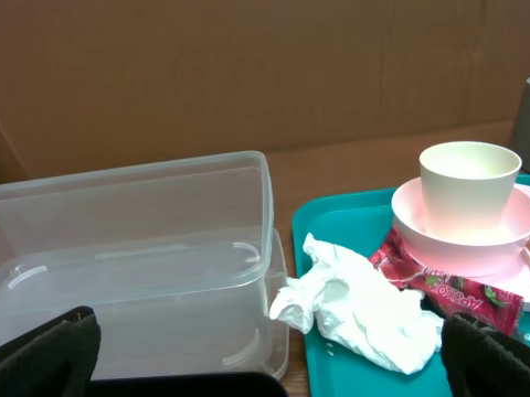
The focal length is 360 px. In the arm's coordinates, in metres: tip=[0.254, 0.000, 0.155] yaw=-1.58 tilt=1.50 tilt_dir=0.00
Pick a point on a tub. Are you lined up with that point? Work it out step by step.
Tub: pixel (105, 265)
Going straight down, the gripper lands: below the image
Error right in the image: about -0.202 m
Error up in the image: about 0.235 m
Image right, in the arm's axes = (cos(yaw), sin(yaw)) = (cos(-1.58), sin(-1.58)) = (-0.009, -1.000)
Image up, in the arm's axes = (-sin(yaw), cos(yaw)) = (1.000, -0.009)
Move = error right * image right + error up * image up = -0.202 * (-0.009, -1.000) + 0.235 * (1.000, -0.009) = (0.237, 0.200) m
Target = tip + move = (0.254, 0.000) + (0.237, 0.200) = (0.491, 0.200) m
Distance to move = sqrt(0.237^2 + 0.200^2) = 0.310 m
Lined up (within 0.02 m)? 0.310 >= 0.02, so no
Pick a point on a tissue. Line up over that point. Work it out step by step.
Tissue: pixel (361, 311)
Going straight down, the gripper lands: below the image
Error right in the image: about 0.050 m
Error up in the image: about 0.118 m
Image right, in the arm's axes = (cos(yaw), sin(yaw)) = (cos(-1.58), sin(-1.58)) = (-0.009, -1.000)
Image up, in the arm's axes = (-sin(yaw), cos(yaw)) = (1.000, -0.009)
Move = error right * image right + error up * image up = 0.050 * (-0.009, -1.000) + 0.118 * (1.000, -0.009) = (0.118, -0.051) m
Target = tip + move = (0.254, 0.000) + (0.118, -0.051) = (0.372, -0.051) m
Distance to move = sqrt(0.118^2 + (-0.051)^2) = 0.129 m
Already lined up (within 0.02 m)? 0.129 >= 0.02, so no
